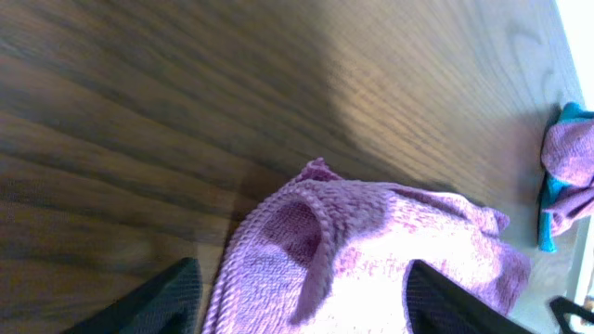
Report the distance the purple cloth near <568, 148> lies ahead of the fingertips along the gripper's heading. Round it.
27 cm

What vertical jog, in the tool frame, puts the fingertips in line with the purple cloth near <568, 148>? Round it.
7 cm down

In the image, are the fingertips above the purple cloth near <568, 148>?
No

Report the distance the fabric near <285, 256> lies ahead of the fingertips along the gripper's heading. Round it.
2 cm

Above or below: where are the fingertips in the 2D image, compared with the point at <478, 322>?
Above

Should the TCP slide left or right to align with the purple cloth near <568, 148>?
Right

